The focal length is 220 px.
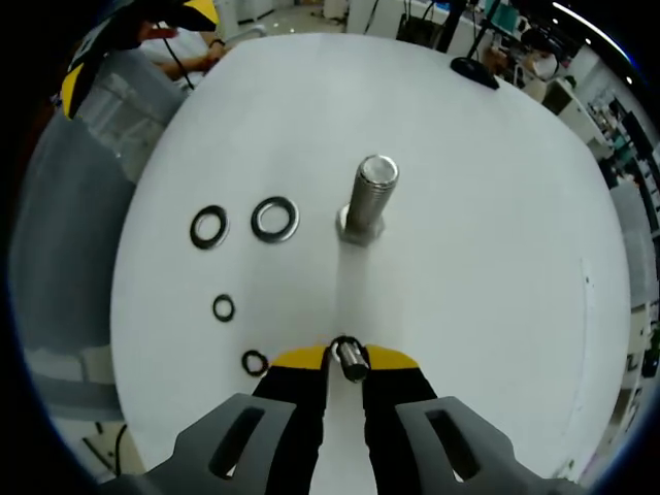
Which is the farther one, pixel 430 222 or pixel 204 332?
pixel 430 222

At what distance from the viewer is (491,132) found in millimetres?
197

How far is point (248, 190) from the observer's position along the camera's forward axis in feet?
0.513

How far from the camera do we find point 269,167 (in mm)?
163

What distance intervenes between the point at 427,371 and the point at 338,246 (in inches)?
4.21

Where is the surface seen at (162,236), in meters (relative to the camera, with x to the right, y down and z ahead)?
(-0.149, -0.013, 0.143)

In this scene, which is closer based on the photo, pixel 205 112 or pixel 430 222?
pixel 430 222

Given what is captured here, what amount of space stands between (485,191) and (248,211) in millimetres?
209

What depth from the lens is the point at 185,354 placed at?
0.119m

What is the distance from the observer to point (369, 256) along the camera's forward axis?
0.478 feet

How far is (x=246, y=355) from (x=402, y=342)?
102 mm

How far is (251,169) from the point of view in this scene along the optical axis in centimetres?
16.2

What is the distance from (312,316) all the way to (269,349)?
3.6cm

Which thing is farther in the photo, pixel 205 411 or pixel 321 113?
pixel 321 113

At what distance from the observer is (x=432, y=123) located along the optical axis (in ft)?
0.620

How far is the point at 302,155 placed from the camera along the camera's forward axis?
0.548ft

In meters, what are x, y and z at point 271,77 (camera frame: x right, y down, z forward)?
(-0.084, -0.224, 0.206)
